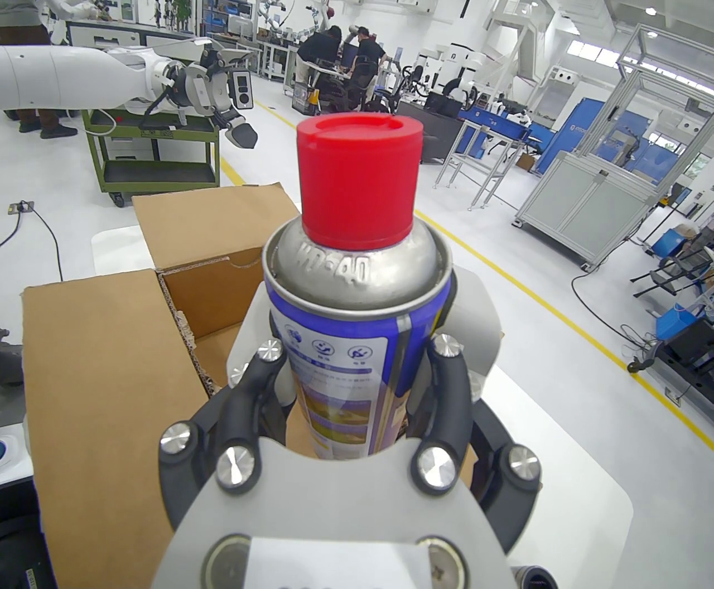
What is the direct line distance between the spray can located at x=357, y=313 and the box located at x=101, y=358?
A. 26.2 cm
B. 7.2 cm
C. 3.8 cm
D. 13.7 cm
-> A. 26.2 cm
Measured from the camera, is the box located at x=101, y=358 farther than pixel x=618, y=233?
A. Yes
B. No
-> B. No
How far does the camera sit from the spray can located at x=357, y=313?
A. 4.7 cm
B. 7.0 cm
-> B. 7.0 cm
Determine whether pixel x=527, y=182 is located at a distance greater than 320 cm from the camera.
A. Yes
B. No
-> A. Yes
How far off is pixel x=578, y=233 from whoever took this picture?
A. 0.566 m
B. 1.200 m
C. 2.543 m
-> C. 2.543 m
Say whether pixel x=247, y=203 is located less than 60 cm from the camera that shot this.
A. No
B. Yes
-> B. Yes
